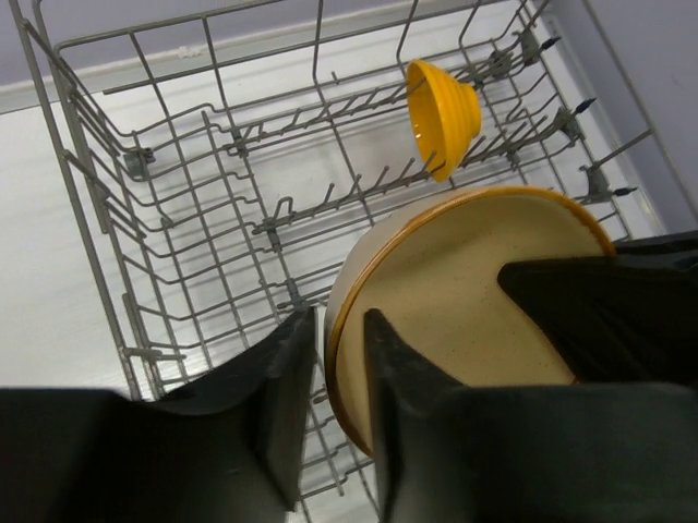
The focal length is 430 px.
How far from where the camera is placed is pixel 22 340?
43.0 centimetres

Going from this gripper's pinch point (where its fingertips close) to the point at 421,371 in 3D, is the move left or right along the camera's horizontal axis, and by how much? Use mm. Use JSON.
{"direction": "right", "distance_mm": 20}

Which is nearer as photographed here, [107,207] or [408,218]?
[408,218]

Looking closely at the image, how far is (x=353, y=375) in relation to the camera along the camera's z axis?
0.158 metres

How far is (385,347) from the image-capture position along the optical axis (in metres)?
0.103

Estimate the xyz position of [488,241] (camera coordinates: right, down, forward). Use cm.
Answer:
(5.4, -1.0, 16.8)

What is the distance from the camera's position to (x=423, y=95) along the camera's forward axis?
0.455m

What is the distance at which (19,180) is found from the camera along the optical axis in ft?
1.518

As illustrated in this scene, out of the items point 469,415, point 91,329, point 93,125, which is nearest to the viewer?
point 469,415

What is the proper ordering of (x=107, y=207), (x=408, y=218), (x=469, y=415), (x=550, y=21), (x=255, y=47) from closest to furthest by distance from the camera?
(x=469, y=415)
(x=408, y=218)
(x=107, y=207)
(x=255, y=47)
(x=550, y=21)

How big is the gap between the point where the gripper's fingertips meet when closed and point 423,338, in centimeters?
5.0

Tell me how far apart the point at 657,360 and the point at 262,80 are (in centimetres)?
51.0

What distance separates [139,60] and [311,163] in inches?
9.78

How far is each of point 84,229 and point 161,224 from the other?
24.5 cm

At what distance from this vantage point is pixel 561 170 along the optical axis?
1.720 feet

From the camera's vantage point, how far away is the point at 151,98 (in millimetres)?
503

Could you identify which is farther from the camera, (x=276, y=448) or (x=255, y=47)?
(x=255, y=47)

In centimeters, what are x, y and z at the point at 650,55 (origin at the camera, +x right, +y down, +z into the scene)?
(38.7, -27.6, 54.7)

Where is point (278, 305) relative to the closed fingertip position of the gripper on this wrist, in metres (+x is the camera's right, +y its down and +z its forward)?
(-0.072, 0.024, 0.303)

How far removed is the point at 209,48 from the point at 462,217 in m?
0.345

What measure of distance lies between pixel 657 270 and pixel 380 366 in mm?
98

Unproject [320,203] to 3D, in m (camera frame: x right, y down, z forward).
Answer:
(-0.037, -0.075, 0.497)

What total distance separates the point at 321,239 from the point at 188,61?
28.1 centimetres

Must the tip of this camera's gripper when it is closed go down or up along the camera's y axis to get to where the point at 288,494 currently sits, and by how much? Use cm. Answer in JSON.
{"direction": "down", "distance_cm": 4.2}

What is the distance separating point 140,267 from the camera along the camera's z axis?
0.390 meters

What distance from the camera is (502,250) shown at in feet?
0.566

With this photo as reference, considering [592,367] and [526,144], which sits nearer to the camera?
[592,367]
